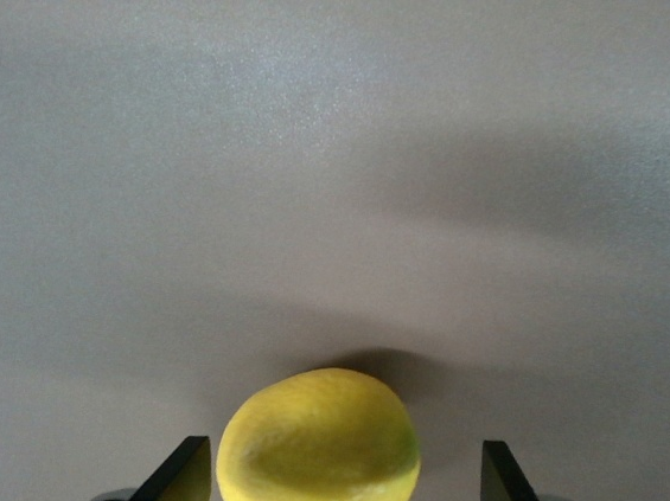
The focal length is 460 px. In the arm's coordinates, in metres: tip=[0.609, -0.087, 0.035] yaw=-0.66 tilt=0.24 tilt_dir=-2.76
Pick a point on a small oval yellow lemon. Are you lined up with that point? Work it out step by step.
Small oval yellow lemon: at (319, 460)
Going straight down, the gripper lands at: (347, 462)
Offset right in the picture ~ -0.005 m
Offset up in the picture ~ 0.014 m
Picture right, in the arm's axes = (cos(yaw), sin(yaw)) = (cos(-0.66), sin(-0.66)) = (0.790, -0.613)
Picture up, in the arm's axes = (-sin(yaw), cos(yaw)) = (0.613, 0.790)
Move = offset right * picture right + offset up * picture up = -0.005 * (0.790, -0.613) + 0.014 * (0.613, 0.790) = (0.005, 0.014) m
New position = tip + move = (0.609, -0.087) + (0.005, 0.014) = (0.614, -0.073) m
Distance to move = sqrt(0.005**2 + 0.014**2) = 0.015 m
Lined up (within 0.02 m)? 0.015 < 0.02, so yes
